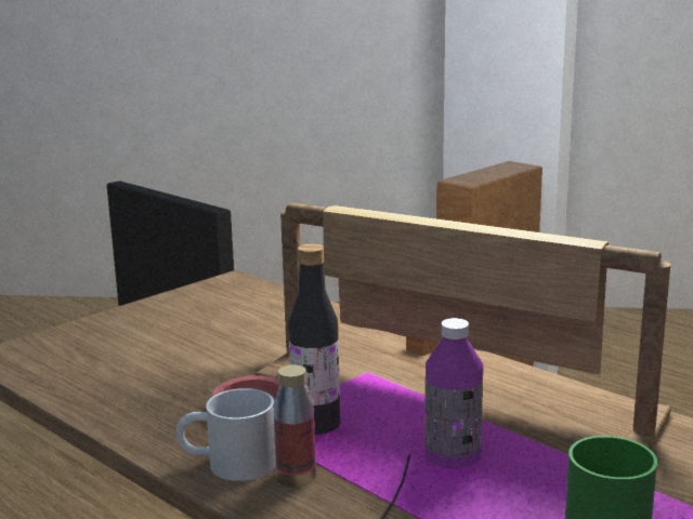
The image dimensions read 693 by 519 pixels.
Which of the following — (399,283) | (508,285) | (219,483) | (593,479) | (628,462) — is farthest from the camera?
(399,283)

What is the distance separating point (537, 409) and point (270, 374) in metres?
0.365

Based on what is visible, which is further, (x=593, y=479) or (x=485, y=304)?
(x=485, y=304)

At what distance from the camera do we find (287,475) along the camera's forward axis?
1057 mm

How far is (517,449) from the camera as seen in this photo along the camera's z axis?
1124mm

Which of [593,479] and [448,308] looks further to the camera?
[448,308]

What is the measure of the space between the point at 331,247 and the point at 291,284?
0.318 ft

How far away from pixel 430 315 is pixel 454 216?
1.308 metres

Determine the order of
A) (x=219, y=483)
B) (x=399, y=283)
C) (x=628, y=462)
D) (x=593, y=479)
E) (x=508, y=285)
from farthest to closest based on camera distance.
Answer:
(x=399, y=283), (x=508, y=285), (x=219, y=483), (x=628, y=462), (x=593, y=479)

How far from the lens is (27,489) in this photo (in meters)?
2.627

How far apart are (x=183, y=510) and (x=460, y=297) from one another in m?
0.419

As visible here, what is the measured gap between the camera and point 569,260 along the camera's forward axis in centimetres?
111.0

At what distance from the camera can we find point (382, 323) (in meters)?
1.316

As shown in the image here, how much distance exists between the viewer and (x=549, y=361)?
1.199m

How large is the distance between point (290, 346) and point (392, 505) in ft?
0.787

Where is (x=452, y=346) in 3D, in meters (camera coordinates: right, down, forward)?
(0.118, 0.097, 1.058)

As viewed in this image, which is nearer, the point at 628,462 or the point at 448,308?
the point at 628,462

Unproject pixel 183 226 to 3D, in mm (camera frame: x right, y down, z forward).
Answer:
(-426, -86, 2510)

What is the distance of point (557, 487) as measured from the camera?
3.421 ft

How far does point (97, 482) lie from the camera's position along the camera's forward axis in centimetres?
264.9

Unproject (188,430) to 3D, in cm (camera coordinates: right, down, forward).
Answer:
(-19.6, 21.3, 119.1)

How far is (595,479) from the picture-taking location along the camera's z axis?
0.858 meters

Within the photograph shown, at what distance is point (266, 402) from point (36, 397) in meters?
0.370
